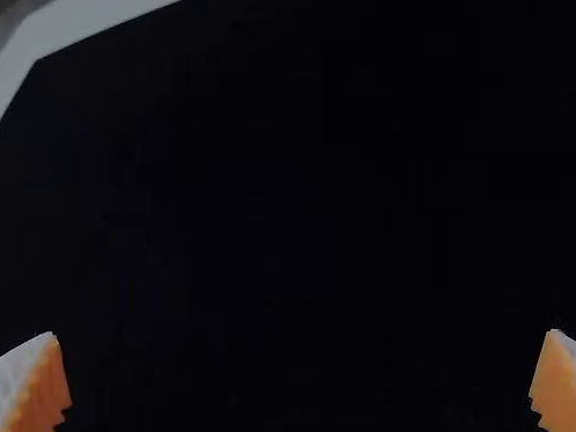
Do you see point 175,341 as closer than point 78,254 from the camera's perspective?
Yes

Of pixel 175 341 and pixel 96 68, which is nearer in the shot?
pixel 175 341

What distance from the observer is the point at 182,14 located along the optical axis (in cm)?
72.9

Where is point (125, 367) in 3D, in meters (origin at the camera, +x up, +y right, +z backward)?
(-0.106, -0.115, -0.431)

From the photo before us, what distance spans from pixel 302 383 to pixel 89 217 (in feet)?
0.95

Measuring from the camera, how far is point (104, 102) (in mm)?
678

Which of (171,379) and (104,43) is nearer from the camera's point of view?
(171,379)

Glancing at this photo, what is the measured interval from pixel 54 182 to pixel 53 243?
9.3cm

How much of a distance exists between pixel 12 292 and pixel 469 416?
1.416ft

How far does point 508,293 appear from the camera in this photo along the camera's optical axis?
339mm

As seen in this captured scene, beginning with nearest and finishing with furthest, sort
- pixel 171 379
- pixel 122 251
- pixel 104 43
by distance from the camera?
pixel 171 379 < pixel 122 251 < pixel 104 43

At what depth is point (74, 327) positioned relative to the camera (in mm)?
481

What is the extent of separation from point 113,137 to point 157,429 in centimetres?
33.3

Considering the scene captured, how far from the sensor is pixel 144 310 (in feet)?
1.50

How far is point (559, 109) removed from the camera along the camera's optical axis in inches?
15.64

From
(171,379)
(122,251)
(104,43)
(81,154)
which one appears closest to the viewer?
(171,379)

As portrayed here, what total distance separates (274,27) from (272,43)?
0.03m

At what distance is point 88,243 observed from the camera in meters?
0.54

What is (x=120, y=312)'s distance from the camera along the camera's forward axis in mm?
466

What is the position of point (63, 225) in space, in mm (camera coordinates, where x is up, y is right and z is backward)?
(-7, -213, -573)

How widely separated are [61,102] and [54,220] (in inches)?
8.67

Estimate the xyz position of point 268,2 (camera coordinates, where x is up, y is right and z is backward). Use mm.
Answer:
(229, -21, -651)

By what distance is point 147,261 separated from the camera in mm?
487
